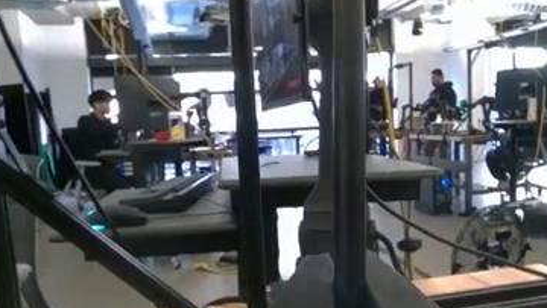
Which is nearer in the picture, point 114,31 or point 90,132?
point 90,132

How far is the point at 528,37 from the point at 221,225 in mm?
5059

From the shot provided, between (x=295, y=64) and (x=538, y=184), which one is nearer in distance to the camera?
(x=295, y=64)

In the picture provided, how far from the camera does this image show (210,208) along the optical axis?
3.519ft

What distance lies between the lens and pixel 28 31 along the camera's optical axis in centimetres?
497.6

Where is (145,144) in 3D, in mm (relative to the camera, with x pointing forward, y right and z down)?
(3439, -885, -58)

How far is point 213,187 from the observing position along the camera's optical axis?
1.333m

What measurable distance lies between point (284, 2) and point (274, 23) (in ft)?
0.371

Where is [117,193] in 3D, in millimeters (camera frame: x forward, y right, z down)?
(1251, -393, 102)

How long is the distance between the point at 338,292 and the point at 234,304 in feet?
2.068

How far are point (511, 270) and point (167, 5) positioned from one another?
4623 millimetres

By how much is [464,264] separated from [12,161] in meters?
2.477

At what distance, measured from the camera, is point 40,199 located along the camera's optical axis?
464mm

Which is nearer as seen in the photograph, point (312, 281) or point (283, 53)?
point (312, 281)

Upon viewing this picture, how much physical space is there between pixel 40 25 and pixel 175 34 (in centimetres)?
132.8

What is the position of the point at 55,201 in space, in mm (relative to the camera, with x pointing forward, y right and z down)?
(470, -207, 45)

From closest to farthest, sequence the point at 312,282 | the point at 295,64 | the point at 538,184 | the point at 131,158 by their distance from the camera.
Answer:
the point at 312,282, the point at 295,64, the point at 131,158, the point at 538,184

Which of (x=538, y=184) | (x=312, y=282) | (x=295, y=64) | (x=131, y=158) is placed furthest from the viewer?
(x=538, y=184)

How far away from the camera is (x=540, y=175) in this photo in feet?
14.617

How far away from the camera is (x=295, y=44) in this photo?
3.290ft

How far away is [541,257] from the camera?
321.3 cm

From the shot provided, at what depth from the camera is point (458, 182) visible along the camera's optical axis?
15.032ft

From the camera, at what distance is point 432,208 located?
4.555 meters
